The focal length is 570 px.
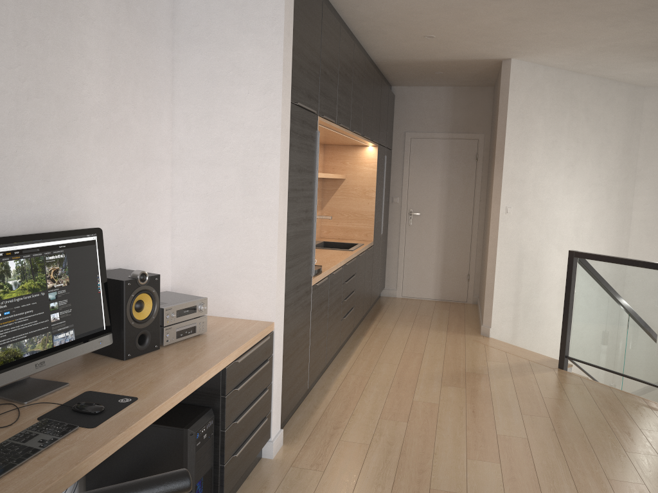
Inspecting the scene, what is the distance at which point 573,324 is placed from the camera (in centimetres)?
469

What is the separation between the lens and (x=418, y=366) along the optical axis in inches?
184

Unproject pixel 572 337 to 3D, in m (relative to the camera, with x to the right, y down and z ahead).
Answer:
(2.01, 0.75, 4.69)

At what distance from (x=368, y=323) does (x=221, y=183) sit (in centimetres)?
343

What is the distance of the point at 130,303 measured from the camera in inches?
89.4

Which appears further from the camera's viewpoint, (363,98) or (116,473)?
(363,98)

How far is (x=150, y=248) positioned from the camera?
2869mm

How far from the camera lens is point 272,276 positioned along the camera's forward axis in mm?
2959

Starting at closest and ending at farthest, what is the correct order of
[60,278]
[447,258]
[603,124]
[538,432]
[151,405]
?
[151,405]
[60,278]
[538,432]
[603,124]
[447,258]

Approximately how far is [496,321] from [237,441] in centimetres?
376

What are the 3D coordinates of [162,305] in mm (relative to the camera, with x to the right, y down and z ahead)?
(-729, 261, 2500)

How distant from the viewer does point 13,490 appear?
52.6 inches

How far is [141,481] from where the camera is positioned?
948mm

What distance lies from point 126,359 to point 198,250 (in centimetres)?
88

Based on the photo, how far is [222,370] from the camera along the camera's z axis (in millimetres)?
2393

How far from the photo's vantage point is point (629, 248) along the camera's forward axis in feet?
22.2

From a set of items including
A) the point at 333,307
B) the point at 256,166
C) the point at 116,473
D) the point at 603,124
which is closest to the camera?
the point at 116,473

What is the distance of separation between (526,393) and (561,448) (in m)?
0.88

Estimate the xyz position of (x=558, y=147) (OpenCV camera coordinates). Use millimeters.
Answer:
(2359, -1022, 5868)

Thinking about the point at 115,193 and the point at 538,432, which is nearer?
the point at 115,193

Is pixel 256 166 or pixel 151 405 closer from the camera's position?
pixel 151 405

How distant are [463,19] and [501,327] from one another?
3.03 meters

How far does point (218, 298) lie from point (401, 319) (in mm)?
3561
